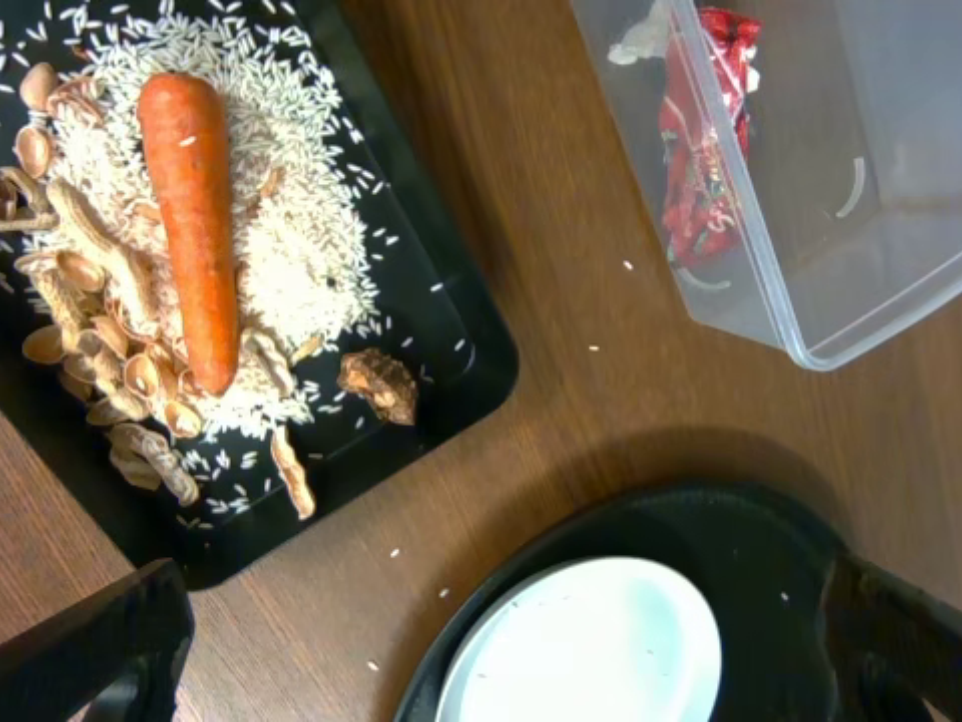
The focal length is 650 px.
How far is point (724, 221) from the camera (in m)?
0.286
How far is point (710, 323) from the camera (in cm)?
36.7
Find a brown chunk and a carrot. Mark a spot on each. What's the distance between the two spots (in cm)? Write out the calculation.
Brown chunk: at (377, 380), depth ≈ 30.6 cm
Carrot: at (181, 107), depth ≈ 24.9 cm
Offset across the image ≈ 12.5 cm
Depth offset = 30.6 - 24.9 = 5.7 cm
Total distance = √(offset across the image² + depth offset²) = √(12.5² + 5.7²) = 13.7 cm
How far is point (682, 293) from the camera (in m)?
0.373
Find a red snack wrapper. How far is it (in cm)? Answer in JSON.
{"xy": [698, 217], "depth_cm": 31.3}
